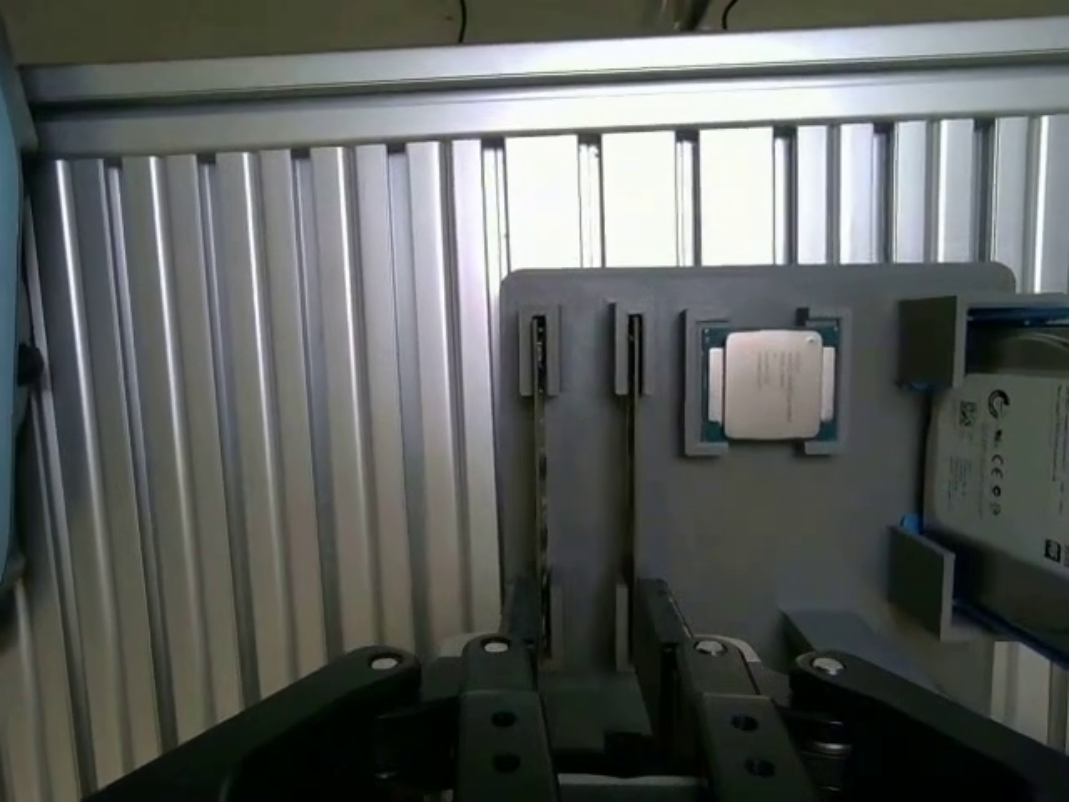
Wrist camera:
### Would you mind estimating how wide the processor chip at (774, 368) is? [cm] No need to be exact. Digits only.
4

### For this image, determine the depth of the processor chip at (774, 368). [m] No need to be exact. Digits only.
0.25

